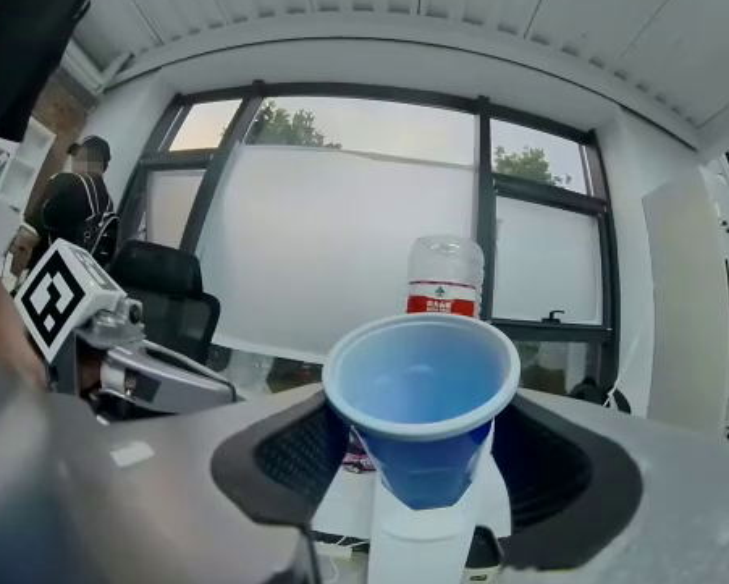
Question: Where in the image do you see the cup, and how far from the camera (in meters)? (Use skip if it's out of view.)
Answer: (x=421, y=408), 0.097 meters

Question: The spot at (x=223, y=105) and the spot at (x=298, y=317): which of them is farther from the lens? Answer in a sentence.
Answer: It would be the spot at (x=223, y=105).

Question: Please estimate how far the spot at (x=610, y=337) lies from the spot at (x=577, y=303). Answer in a sentence.
Answer: It comes to 0.295 meters.

